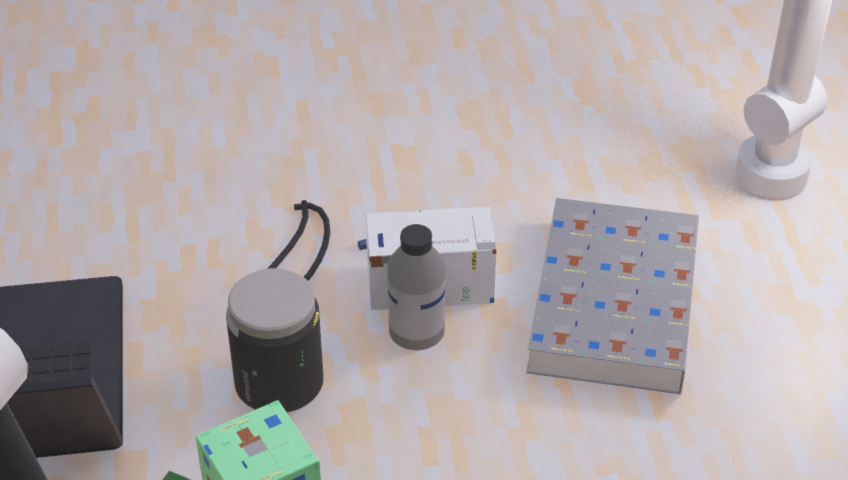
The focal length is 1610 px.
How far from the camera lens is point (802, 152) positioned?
5.684 ft

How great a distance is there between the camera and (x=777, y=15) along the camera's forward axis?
1972mm

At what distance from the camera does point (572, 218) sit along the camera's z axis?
1.658 metres

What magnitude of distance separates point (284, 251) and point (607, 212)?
33.7 cm

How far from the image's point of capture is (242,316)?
4.732ft

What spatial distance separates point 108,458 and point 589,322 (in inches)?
18.56

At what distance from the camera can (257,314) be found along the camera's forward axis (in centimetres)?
144.4

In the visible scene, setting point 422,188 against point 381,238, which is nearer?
point 381,238

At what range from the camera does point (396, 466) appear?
146.9 centimetres

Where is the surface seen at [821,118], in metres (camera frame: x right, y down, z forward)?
(0.452, -0.138, 1.829)

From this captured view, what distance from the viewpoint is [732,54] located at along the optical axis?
1.916 m

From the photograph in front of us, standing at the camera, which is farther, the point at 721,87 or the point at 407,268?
the point at 721,87

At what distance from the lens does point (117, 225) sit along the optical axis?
170.2 cm

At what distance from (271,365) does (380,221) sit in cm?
21.2

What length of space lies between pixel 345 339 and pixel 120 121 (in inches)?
16.92

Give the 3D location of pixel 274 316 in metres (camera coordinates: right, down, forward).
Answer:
(-0.134, 0.069, 1.442)

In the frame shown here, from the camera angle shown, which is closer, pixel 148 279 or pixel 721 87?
pixel 148 279
